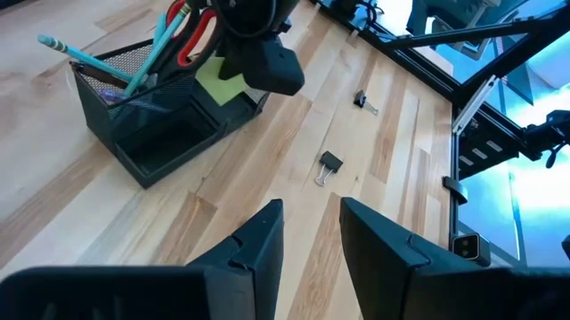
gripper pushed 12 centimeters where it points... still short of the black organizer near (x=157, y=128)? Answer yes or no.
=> Yes.
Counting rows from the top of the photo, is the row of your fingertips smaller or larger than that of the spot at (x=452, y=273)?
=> The row number is smaller for the fingertips.
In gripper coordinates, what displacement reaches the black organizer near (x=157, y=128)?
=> It's 16.9 centimeters to the left, 2.5 centimeters down and 24.7 centimeters forward.
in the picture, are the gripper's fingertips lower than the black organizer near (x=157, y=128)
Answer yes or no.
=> Yes.
